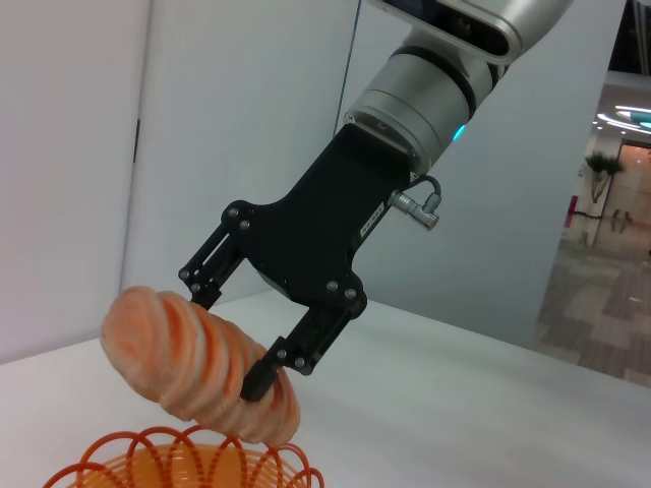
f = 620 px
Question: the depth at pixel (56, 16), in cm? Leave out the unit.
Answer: 48.8

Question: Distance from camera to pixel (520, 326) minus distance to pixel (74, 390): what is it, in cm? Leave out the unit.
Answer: 45.5

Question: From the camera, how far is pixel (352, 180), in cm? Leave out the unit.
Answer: 27.2

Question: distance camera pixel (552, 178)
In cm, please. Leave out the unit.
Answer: 91.7

